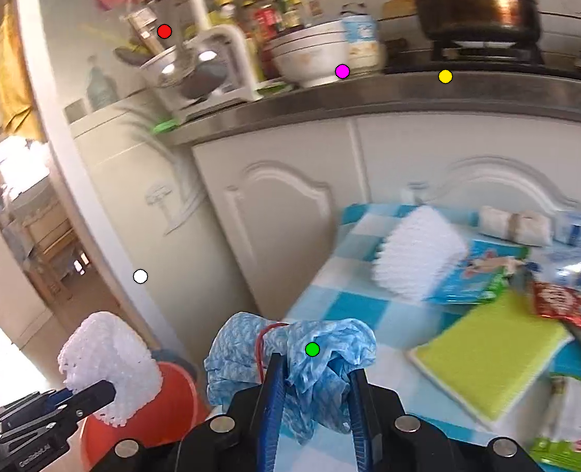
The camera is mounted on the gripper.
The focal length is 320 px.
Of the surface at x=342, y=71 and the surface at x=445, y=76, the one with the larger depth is the surface at x=342, y=71.
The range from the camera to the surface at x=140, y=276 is 71.8 centimetres.
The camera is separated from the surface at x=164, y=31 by 48.2 centimetres.
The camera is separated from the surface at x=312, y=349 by 12.2 centimetres.
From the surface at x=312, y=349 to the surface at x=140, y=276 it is 70.5 centimetres.
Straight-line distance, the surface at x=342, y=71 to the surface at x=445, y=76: 21.3 centimetres.
